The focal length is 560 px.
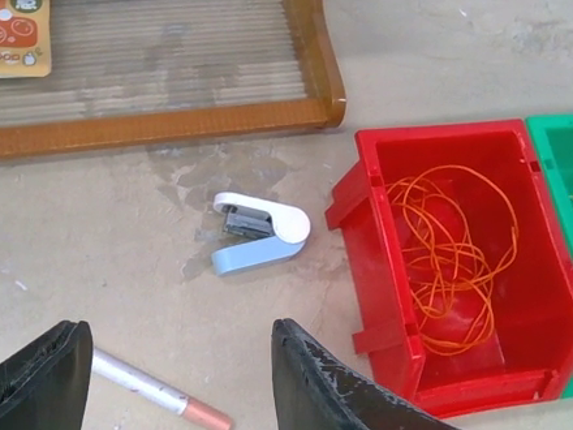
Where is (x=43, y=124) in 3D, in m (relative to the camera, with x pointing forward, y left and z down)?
(0.359, 0.163, -0.061)

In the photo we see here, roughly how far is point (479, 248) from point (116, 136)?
0.883ft

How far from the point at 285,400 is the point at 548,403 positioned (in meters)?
0.363

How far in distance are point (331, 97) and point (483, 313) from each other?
189 mm

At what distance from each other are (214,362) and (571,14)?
18.03 inches

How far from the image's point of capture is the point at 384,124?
46.0 centimetres

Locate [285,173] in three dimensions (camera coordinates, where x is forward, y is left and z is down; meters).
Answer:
(0.421, 0.002, -0.030)

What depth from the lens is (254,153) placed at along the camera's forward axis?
42.1cm

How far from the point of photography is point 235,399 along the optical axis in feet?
1.169

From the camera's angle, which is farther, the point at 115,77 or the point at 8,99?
the point at 115,77

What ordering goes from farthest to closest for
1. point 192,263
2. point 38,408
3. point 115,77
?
point 115,77 > point 192,263 > point 38,408

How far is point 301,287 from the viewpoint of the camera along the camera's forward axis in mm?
395

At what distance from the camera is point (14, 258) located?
1.134 ft

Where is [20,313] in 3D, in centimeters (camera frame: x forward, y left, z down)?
(33.5, 17.0, 6.3)

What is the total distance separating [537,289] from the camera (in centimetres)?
38.0

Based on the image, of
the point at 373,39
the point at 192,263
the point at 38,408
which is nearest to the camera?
the point at 38,408

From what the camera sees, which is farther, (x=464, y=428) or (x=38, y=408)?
(x=464, y=428)

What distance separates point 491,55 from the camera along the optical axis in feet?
1.689

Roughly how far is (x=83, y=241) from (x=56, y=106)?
101mm

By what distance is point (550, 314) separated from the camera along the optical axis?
37.2 cm

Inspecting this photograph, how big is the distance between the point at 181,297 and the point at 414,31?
30.6cm

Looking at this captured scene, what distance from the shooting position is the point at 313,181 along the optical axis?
0.425 m
